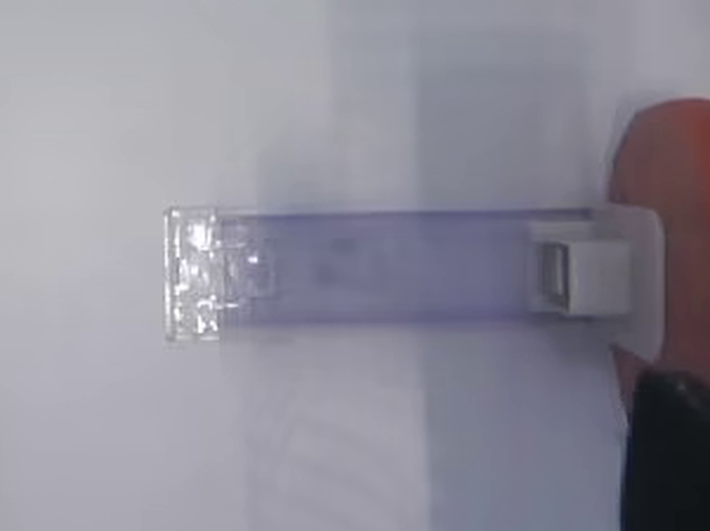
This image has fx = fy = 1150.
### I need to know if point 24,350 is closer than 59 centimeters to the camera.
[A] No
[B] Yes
B

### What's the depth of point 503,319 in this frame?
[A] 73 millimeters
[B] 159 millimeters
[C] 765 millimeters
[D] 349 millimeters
D

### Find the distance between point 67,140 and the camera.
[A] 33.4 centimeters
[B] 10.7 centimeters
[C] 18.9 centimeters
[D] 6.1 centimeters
A

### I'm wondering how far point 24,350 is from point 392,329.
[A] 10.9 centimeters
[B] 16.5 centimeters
A

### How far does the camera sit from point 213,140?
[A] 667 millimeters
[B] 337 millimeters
B

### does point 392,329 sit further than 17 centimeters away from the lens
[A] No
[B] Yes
B

